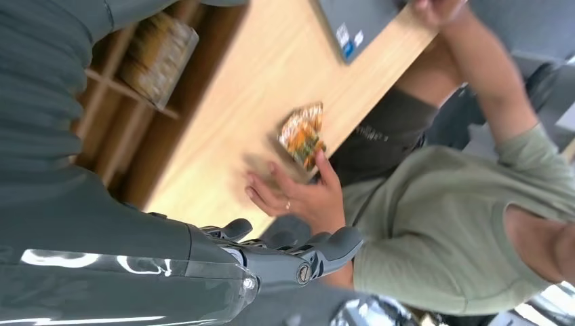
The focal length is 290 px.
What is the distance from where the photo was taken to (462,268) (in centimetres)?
51.4

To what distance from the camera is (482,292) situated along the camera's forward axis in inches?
19.84
